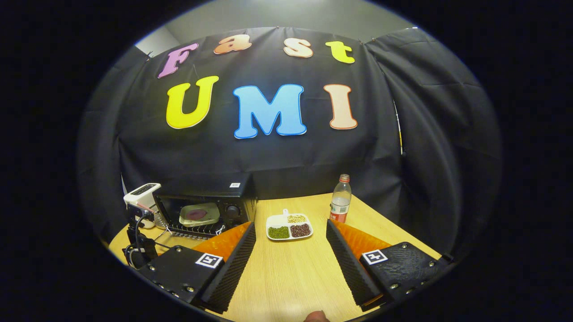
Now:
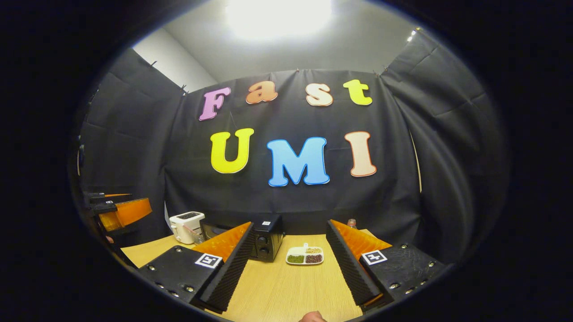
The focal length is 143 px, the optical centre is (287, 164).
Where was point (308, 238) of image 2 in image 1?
[285, 202]
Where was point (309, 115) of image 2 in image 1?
[285, 64]
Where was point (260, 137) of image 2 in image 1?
[226, 84]
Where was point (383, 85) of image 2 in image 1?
[368, 52]
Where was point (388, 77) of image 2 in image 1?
[375, 46]
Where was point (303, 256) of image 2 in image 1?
[287, 228]
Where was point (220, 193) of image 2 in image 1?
[177, 156]
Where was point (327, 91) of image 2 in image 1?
[308, 46]
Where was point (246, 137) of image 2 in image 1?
[209, 85]
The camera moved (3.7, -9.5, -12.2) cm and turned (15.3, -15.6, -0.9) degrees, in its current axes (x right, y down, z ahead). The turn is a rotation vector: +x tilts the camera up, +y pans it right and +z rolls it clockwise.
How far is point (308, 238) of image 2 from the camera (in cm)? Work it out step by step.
In image 1: (285, 202)
Lens distortion: too large to triangulate
Depth ≈ 68.5 cm
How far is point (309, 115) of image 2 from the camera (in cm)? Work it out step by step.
In image 1: (285, 64)
Lens distortion: too large to triangulate
Depth ≈ 80.4 cm
